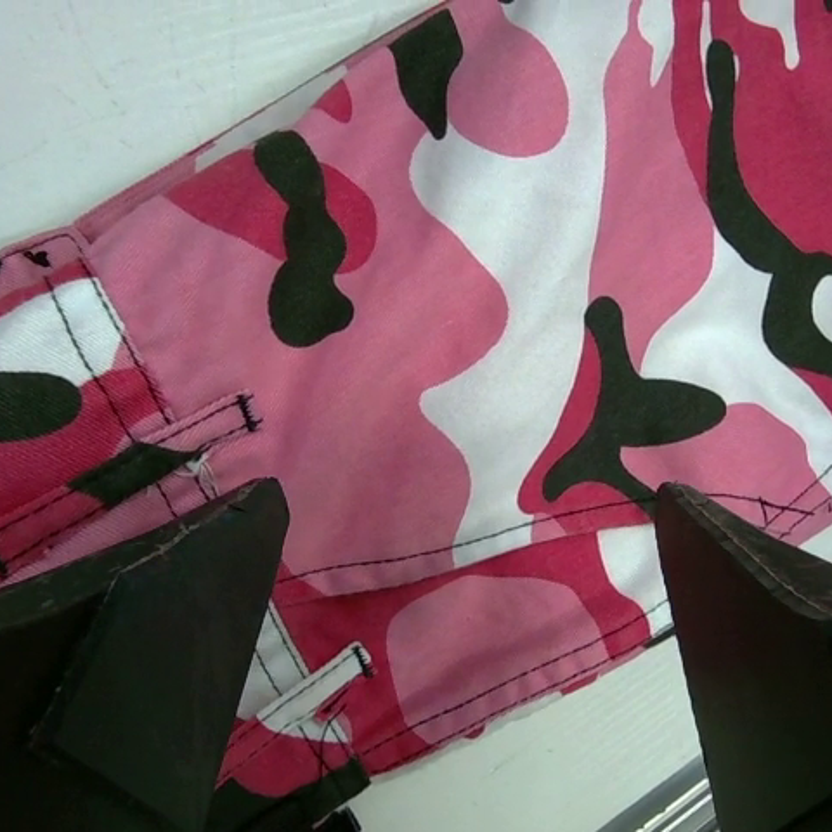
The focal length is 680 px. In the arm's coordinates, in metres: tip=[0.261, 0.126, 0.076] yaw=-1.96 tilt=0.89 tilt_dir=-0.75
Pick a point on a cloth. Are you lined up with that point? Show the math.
Cloth: pixel (552, 260)
Going straight down, the gripper lands at: (422, 477)
Error right in the picture ~ 0.037 m
Error up in the picture ~ 0.058 m
Picture right, in the arm's axes = (cos(yaw), sin(yaw)) = (cos(-1.96), sin(-1.96)) = (-0.379, -0.925)
Picture up, in the arm's axes = (-sin(yaw), cos(yaw)) = (0.925, -0.379)
Move = error right * picture right + error up * picture up = 0.037 * (-0.379, -0.925) + 0.058 * (0.925, -0.379) = (0.040, -0.056) m
Target = tip + move = (0.261, 0.126) + (0.040, -0.056) = (0.301, 0.070) m
Distance to move = sqrt(0.040**2 + (-0.056)**2) = 0.069 m
Lined up (within 0.02 m)? 0.069 >= 0.02, so no
